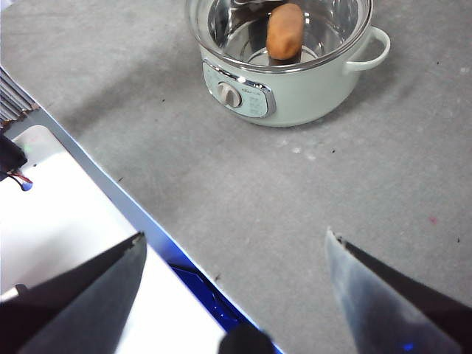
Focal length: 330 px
Q: In the wrist-mounted camera's frame, is an up or a down shift needed to point at the potato? Answer in a sentence.
A: Go up.
Q: Is it a move to the right to line the TCP up with the potato?
A: yes
Q: What's the approach distance from the fingertips to the potato? Tell me briefly.
A: Around 40.0 cm forward.
